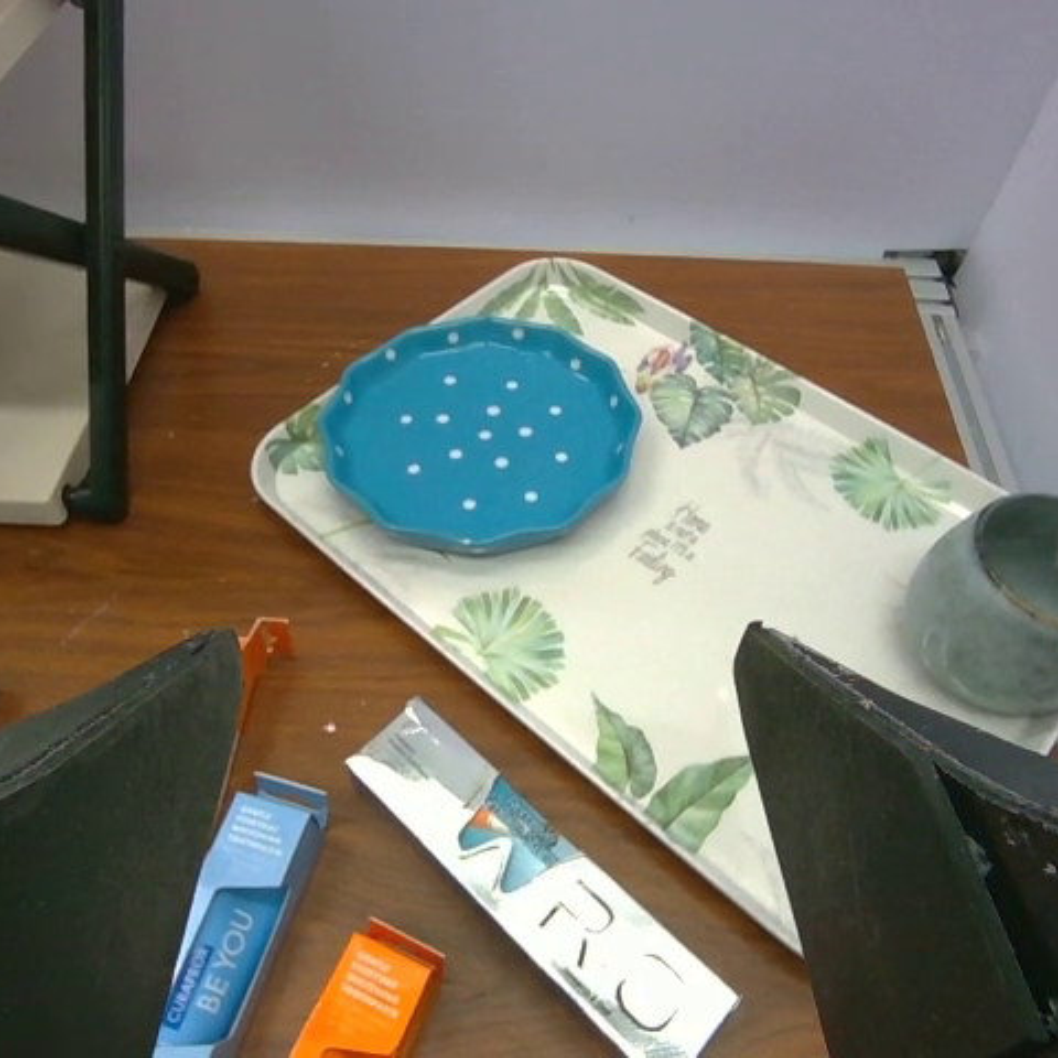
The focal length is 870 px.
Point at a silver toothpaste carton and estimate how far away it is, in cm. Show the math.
Location: (624, 970)
Endpoints: (504, 927), (578, 852)
Apparent size = sqrt((578 - 504)^2 + (927 - 852)^2) = 105 px
Actual size: about 4.3 cm
Depth = focal length * actual size / apparent size = 870 * 4.3 / 105 = 35.6 cm
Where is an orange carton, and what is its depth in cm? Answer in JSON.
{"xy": [371, 1012], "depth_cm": 33.7}
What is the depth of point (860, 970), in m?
0.099
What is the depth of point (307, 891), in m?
0.397
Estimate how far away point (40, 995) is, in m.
0.086
